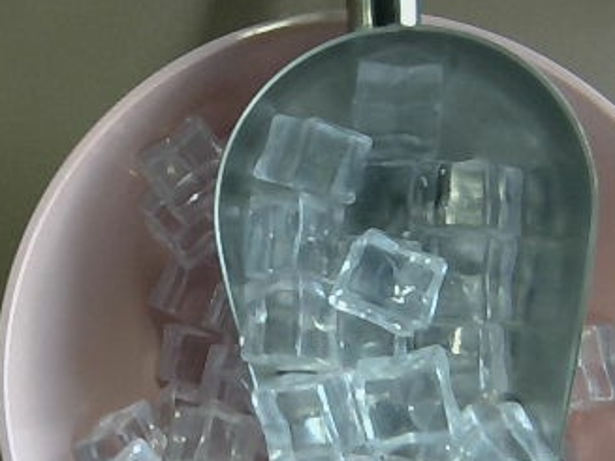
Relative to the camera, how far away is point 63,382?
0.257 meters

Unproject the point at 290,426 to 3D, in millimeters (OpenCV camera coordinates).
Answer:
(-5, 54, 238)

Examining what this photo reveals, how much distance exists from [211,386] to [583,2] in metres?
0.223

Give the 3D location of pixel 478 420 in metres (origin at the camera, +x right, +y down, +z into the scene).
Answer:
(0.046, 0.052, 0.244)

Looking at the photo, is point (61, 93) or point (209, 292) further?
point (61, 93)

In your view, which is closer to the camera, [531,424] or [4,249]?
[531,424]

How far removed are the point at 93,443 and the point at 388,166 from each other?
0.121 meters

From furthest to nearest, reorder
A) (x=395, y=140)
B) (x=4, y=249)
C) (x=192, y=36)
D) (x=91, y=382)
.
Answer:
1. (x=192, y=36)
2. (x=4, y=249)
3. (x=91, y=382)
4. (x=395, y=140)

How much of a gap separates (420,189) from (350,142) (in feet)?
0.080

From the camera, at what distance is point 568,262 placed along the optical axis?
247mm

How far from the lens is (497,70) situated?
0.789 feet

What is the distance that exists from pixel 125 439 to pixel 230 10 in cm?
18.1

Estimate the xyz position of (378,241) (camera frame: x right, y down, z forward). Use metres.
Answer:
(0.019, 0.003, 0.241)

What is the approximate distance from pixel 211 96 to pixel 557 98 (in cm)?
9.6

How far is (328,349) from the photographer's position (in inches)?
9.50

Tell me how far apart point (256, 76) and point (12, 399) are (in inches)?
4.62

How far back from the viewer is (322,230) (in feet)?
0.813

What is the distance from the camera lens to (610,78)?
0.370m

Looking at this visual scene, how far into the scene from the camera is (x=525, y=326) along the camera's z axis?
255 millimetres

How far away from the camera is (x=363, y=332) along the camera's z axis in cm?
24.5

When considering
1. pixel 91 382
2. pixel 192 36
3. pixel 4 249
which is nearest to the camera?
pixel 91 382

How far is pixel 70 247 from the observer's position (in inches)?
9.69
